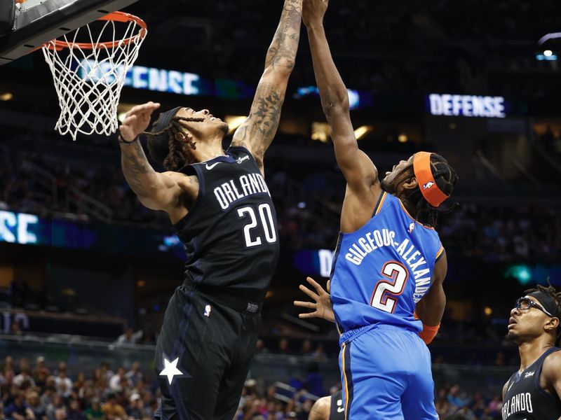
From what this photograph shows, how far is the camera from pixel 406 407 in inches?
190

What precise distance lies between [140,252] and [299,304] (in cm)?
2016

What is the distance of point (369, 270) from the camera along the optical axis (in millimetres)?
4961

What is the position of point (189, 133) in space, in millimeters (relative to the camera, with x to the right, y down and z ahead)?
(-496, -419, 4941)

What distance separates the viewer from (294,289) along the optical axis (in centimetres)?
3127

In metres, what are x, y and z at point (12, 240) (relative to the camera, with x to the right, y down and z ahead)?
(-6.67, 0.76, 22.48)

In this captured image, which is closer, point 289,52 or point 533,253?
point 289,52

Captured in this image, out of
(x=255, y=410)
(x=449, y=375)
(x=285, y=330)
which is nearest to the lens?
(x=255, y=410)

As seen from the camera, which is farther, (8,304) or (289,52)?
(8,304)

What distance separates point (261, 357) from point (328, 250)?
32.3 feet

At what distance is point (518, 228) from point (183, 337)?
92.1ft

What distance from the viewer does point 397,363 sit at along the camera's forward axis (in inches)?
186

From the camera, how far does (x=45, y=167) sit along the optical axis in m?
25.0

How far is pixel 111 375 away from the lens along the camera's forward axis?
52.1 ft

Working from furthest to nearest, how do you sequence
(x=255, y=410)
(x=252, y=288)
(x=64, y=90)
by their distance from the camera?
(x=255, y=410)
(x=64, y=90)
(x=252, y=288)

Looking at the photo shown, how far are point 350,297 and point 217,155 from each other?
3.52 ft

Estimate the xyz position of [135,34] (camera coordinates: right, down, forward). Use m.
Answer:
(-1.25, -1.51, 7.80)

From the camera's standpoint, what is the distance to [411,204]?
526cm

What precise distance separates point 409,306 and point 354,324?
36 cm

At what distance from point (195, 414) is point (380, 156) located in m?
28.8

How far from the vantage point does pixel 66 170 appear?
25109 millimetres

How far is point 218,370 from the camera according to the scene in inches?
173
